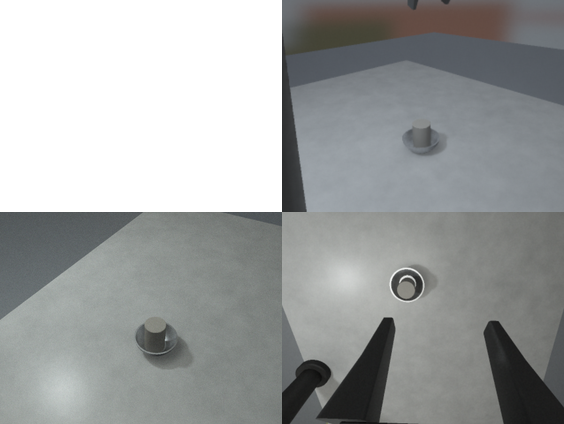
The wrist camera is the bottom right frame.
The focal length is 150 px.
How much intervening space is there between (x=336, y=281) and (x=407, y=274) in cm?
17.9

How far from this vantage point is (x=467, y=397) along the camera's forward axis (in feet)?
1.832

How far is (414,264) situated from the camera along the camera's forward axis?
375mm

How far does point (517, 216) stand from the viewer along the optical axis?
1.121ft

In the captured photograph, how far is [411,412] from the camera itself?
0.574 metres

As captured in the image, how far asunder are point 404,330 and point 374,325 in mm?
85

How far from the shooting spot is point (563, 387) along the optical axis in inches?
57.86

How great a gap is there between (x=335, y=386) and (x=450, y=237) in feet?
1.843

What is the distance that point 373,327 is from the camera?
436 mm

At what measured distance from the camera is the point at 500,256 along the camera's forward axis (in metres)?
0.375

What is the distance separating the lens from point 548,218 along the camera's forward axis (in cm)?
34.5

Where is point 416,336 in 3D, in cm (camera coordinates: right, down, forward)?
(-1.9, 5.5, 45.4)

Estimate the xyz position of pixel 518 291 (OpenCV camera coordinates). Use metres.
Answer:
(0.265, -0.075, 0.412)

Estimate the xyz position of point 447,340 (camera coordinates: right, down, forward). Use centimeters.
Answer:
(7.3, 6.8, 46.4)

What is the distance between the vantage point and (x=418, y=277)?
1.222ft
